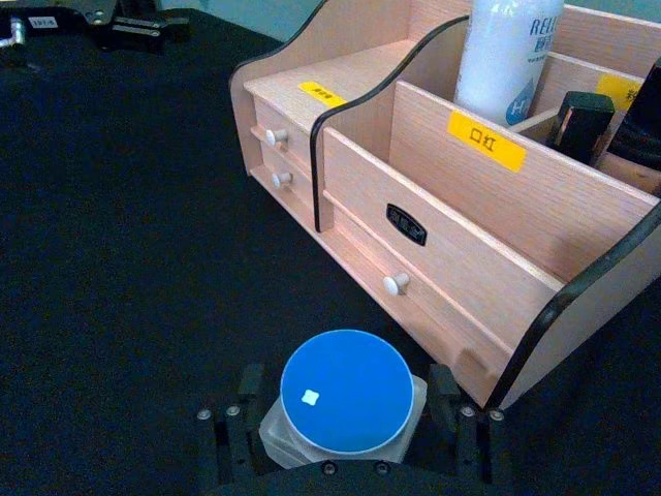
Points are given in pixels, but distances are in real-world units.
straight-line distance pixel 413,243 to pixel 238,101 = 7.6 inches
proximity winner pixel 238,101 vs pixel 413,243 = pixel 413,243
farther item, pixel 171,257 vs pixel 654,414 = pixel 171,257
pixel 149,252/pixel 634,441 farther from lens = pixel 149,252
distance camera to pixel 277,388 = 8.9 inches
